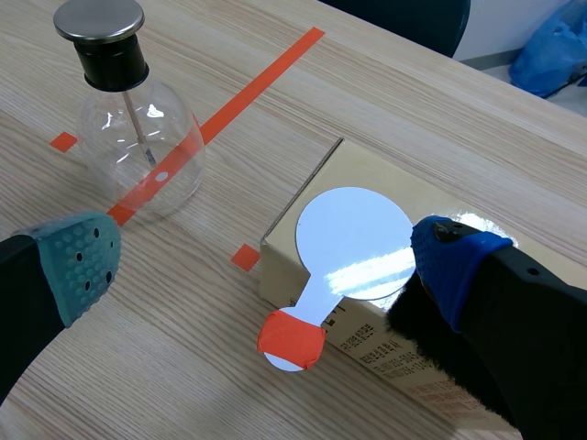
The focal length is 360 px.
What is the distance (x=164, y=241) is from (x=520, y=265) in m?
0.280

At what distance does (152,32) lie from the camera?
0.449m

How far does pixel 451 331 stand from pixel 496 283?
107mm

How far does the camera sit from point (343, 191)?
21.7 centimetres

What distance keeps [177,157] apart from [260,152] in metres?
0.106

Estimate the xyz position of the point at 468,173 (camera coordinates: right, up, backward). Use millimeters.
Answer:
(177, 46, -373)

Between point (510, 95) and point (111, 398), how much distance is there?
52.4 centimetres

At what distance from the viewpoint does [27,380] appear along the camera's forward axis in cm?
24.3

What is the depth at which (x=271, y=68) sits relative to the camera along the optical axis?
431 millimetres

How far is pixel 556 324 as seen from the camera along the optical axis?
65mm

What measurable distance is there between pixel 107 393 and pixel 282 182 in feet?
0.718

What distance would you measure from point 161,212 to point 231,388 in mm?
158

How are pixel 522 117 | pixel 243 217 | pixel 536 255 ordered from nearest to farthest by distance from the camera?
pixel 536 255
pixel 243 217
pixel 522 117

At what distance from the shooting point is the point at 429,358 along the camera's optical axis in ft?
0.565

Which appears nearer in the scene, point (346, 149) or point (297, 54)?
point (346, 149)

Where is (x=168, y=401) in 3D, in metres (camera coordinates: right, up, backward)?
(-0.090, -0.126, -0.244)

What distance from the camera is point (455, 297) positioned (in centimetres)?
9.5

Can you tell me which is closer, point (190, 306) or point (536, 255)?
point (536, 255)

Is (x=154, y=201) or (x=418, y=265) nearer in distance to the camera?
(x=418, y=265)

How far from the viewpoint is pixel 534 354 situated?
70mm

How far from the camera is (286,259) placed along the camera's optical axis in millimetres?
194

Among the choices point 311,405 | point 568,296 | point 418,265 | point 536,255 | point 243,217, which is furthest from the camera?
point 243,217

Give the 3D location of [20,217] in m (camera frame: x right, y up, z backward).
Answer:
(-0.239, 0.000, -0.304)
